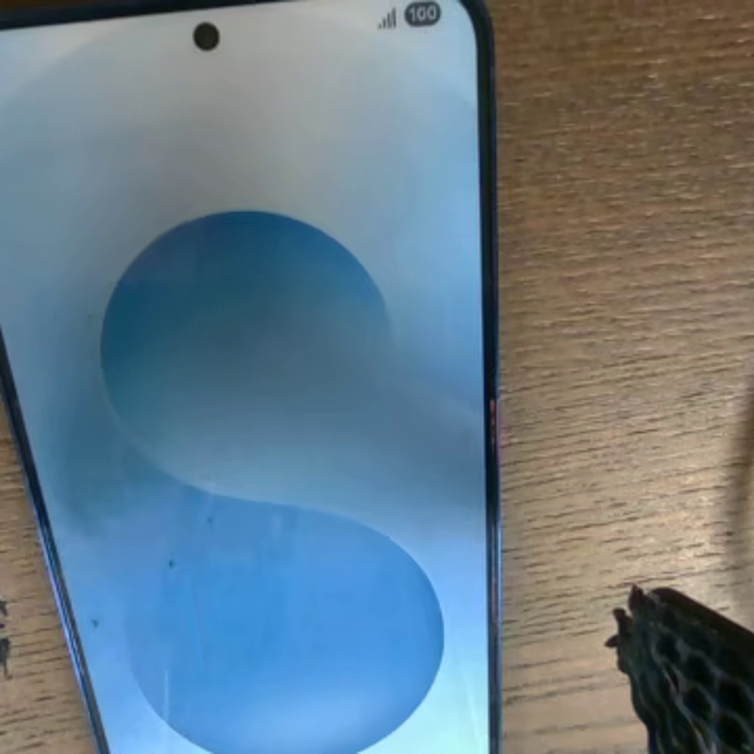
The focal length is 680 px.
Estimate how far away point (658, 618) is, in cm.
9.2
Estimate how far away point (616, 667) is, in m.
0.139
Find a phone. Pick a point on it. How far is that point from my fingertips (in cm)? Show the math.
Where the fingertips would meet: pixel (316, 619), depth: about 9.5 cm
Phone: pixel (223, 156), depth: about 9.6 cm
Forward = object depth - fingertip depth = 9.6 - 9.5 = 0.1 cm
Right of the fingertips: about -1.3 cm
Down from the fingertips: about -6.5 cm
Straight-line distance = sqrt(forward^2 + right^2 + down^2) = sqrt(0.1^2 + (-1.3)^2 + (-6.5)^2) = 6.6 cm
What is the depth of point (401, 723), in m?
0.129
